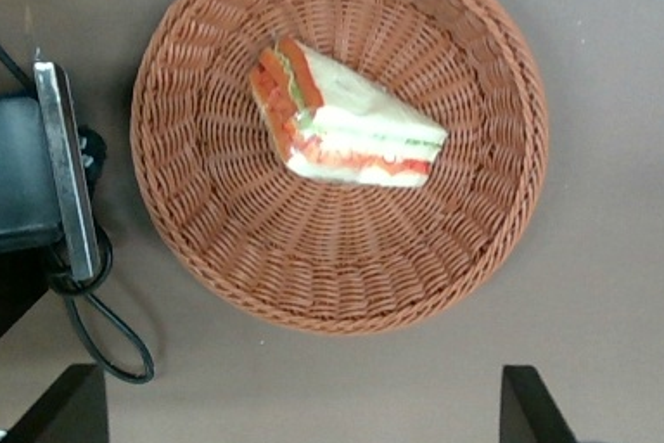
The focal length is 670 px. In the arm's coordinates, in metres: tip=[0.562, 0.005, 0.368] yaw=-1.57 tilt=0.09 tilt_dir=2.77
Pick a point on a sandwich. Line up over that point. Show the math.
Sandwich: pixel (346, 125)
Going straight down, the gripper lands at: (350, 141)
Gap right in the image ≈ -0.002 m
Gap up in the image ≈ 0.012 m
Image right, in the arm's axes = (cos(yaw), sin(yaw)) = (cos(-1.57), sin(-1.57)) = (0.001, -1.000)
Image up, in the arm's axes = (-sin(yaw), cos(yaw)) = (1.000, 0.001)
Move = gap right × image right + gap up × image up = -0.002 × (0.001, -1.000) + 0.012 × (1.000, 0.001) = (0.012, 0.002) m
Goal = tip + move = (0.562, 0.005) + (0.012, 0.002) = (0.574, 0.007) m
Distance to move = √(0.012² + 0.002²) = 0.012 m
Lined up to begin with (within 0.02 m)? 0.012 < 0.02, so yes
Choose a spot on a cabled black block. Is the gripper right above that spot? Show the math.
Cabled black block: pixel (0, 177)
Going straight down, the gripper lands at: (350, 141)
Gap right in the image ≈ -0.252 m
Gap up in the image ≈ -0.037 m
Image right, in the arm's axes = (cos(yaw), sin(yaw)) = (cos(-1.57), sin(-1.57)) = (0.001, -1.000)
Image up, in the arm's axes = (-sin(yaw), cos(yaw)) = (1.000, 0.001)
Move = gap right × image right + gap up × image up = -0.252 × (0.001, -1.000) + (-0.037) × (1.000, 0.001) = (-0.037, 0.252) m
Goal = tip + move = (0.562, 0.005) + (-0.037, 0.252) = (0.525, 0.257) m
Distance to move = √((-0.037)² + 0.252²) = 0.255 m
Lined up (within 0.02 m)? 0.255 ≥ 0.02, so no
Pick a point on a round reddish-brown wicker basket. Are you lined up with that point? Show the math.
Round reddish-brown wicker basket: pixel (217, 255)
Going straight down, the gripper lands at: (350, 141)
Gap right in the image ≈ -0.108 m
Gap up in the image ≈ -0.108 m
Image right, in the arm's axes = (cos(yaw), sin(yaw)) = (cos(-1.57), sin(-1.57)) = (0.001, -1.000)
Image up, in the arm's axes = (-sin(yaw), cos(yaw)) = (1.000, 0.001)
Move = gap right × image right + gap up × image up = -0.108 × (0.001, -1.000) + (-0.108) × (1.000, 0.001) = (-0.108, 0.108) m
Goal = tip + move = (0.562, 0.005) + (-0.108, 0.108) = (0.454, 0.113) m
Distance to move = √((-0.108)² + 0.108²) = 0.153 m
Lined up (within 0.02 m)? 0.153 ≥ 0.02, so no
